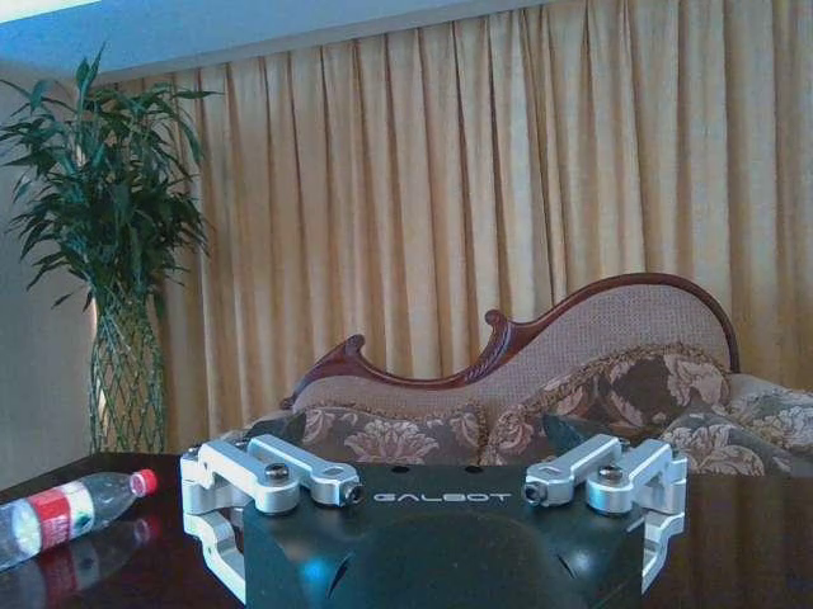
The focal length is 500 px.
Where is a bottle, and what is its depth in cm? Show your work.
Location: (65, 510)
Endpoints: (61, 485), (83, 535)
Size in pixels = √((83 − 61)² + (535 − 485)²) = 55 px
Actual size ≈ 6.6 cm
Depth = focal length × actual size ÷ size in pixels = 500 × 6.6 ÷ 55 = 60.0 cm
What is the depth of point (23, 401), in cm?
252.4
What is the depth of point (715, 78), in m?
2.16
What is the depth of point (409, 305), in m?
2.52
